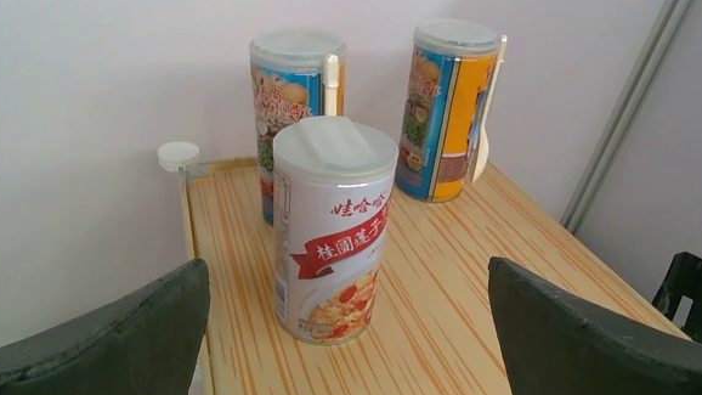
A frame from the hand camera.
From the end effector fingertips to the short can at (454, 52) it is 25 centimeters.
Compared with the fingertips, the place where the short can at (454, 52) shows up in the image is higher.
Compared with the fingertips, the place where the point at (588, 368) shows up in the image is lower.
